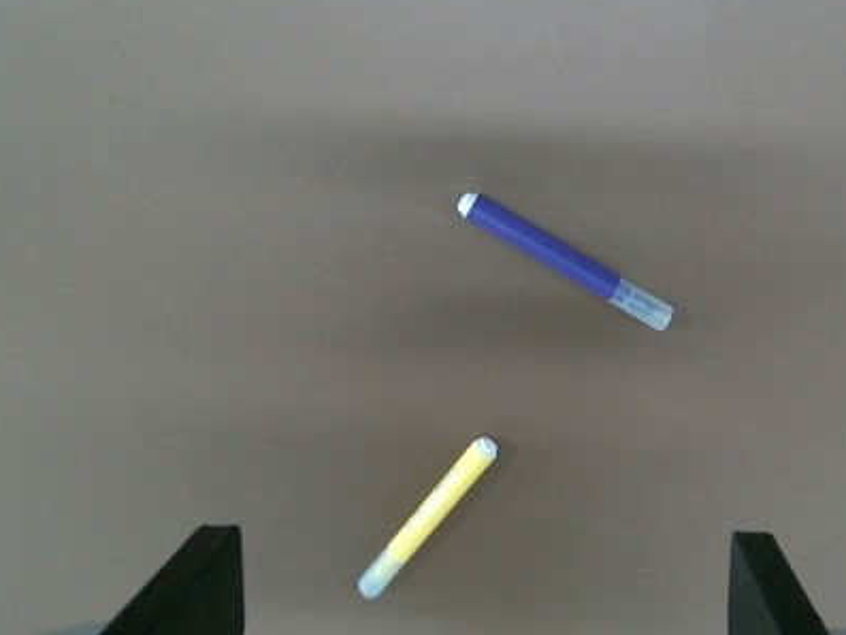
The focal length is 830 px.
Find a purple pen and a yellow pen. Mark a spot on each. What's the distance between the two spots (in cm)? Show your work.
Purple pen: pixel (484, 212), depth ≈ 44.8 cm
Yellow pen: pixel (480, 452), depth ≈ 48.5 cm
Offset in the image plane ≈ 14.0 cm
Depth offset = 48.5 - 44.8 = 3.7 cm
Straight-line distance = √(offset in the image plane² + depth offset²) = √(14.0² + 3.7²) = 14.5 cm
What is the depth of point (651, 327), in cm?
46.8
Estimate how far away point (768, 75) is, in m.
0.427
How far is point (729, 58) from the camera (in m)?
0.425
